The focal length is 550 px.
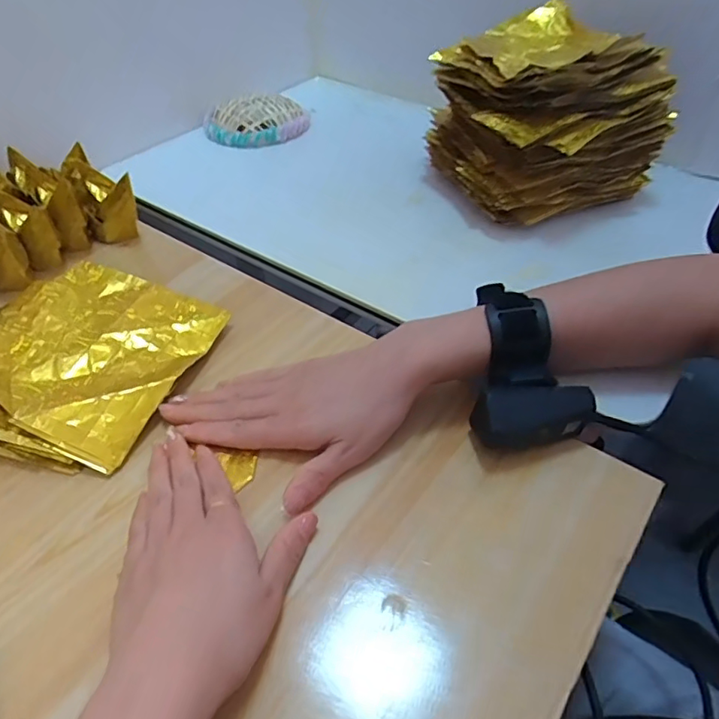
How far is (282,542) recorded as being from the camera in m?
0.288

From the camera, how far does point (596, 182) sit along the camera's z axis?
1.666ft

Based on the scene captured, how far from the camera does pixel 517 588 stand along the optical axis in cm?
28.6

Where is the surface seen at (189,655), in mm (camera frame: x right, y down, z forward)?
(-70, 123, 224)

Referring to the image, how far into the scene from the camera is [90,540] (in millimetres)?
309

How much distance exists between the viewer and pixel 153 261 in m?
0.511

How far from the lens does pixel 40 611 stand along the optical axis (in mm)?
280

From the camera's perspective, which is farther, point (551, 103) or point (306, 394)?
point (551, 103)

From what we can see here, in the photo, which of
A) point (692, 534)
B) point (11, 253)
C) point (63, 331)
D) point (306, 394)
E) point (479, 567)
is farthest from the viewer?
point (692, 534)

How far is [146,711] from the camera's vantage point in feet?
0.668

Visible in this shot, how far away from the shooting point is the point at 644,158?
0.509 m

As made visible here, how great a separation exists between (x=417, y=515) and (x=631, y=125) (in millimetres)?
393

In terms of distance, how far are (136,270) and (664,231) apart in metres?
0.506

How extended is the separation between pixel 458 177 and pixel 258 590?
40.3 centimetres

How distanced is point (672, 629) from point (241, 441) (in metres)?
0.501

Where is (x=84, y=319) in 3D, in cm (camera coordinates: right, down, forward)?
(-20.2, -2.9, 39.7)

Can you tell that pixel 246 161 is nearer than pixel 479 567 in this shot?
No

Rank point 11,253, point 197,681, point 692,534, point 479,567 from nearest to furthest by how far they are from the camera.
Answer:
1. point 197,681
2. point 479,567
3. point 11,253
4. point 692,534

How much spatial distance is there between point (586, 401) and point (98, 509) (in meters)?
0.302

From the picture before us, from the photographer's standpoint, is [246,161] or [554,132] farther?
[246,161]

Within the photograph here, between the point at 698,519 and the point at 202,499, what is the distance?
102.0 cm

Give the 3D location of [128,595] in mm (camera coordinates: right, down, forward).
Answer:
(-109, 111, 255)

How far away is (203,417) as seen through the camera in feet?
1.153
